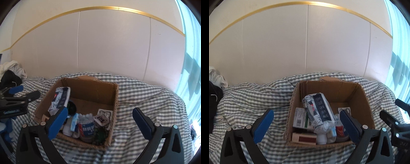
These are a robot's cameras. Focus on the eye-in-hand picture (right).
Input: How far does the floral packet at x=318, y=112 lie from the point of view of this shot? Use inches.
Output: 8.3 inches
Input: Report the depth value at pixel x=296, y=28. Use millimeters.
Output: 324 millimeters
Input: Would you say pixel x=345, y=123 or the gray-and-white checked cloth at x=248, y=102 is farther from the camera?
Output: the gray-and-white checked cloth at x=248, y=102
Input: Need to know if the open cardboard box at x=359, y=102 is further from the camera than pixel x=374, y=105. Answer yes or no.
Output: no
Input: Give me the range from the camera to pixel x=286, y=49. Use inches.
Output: 14.6 inches
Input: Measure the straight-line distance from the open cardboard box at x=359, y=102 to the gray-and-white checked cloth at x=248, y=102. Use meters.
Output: 0.516 meters
